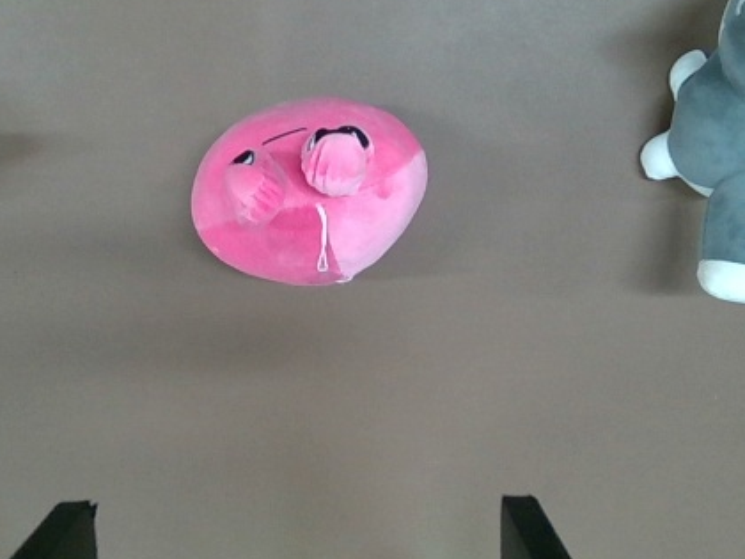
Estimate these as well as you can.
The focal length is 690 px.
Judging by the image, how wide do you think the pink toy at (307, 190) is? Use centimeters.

18.0 cm.

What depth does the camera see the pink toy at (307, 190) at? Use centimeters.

47.8 cm.

